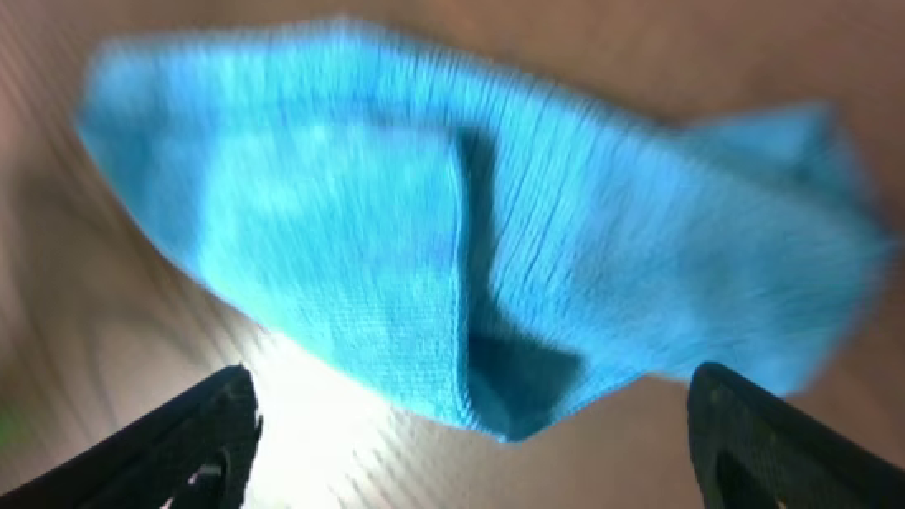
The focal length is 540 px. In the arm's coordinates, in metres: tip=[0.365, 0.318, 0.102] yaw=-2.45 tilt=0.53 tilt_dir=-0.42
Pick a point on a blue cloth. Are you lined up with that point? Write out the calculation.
Blue cloth: pixel (514, 247)
Going straight down, the gripper lands at: (534, 320)
Gap right in the image ≈ -0.007 m
Gap up in the image ≈ 0.025 m
Image right, in the arm's axes = (cos(yaw), sin(yaw)) = (cos(-2.45), sin(-2.45)) = (-0.770, -0.638)
Image up, in the arm's axes = (-sin(yaw), cos(yaw)) = (0.638, -0.770)
Move = gap right · image right + gap up · image up = -0.007 · (-0.770, -0.638) + 0.025 · (0.638, -0.770) = (0.021, -0.015) m
Goal = tip + move = (0.365, 0.318) + (0.021, -0.015) = (0.386, 0.303) m
Distance to move = √(0.021² + (-0.015)²) = 0.026 m
Lined up (within 0.02 m)? 0.026 ≥ 0.02, so no
